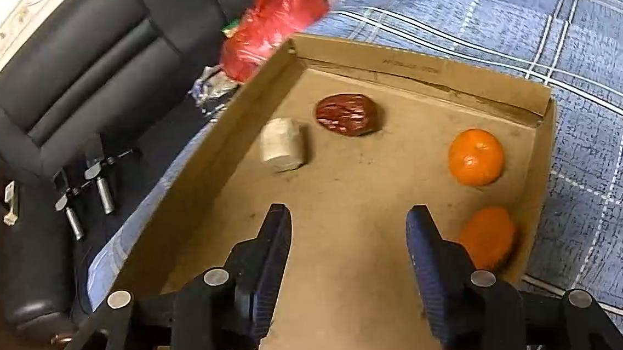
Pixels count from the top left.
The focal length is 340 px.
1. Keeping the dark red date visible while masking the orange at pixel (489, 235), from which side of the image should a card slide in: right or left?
right
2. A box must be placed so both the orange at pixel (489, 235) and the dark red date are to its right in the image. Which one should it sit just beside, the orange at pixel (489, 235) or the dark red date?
the dark red date
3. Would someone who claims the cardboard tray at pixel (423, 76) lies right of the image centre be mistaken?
no
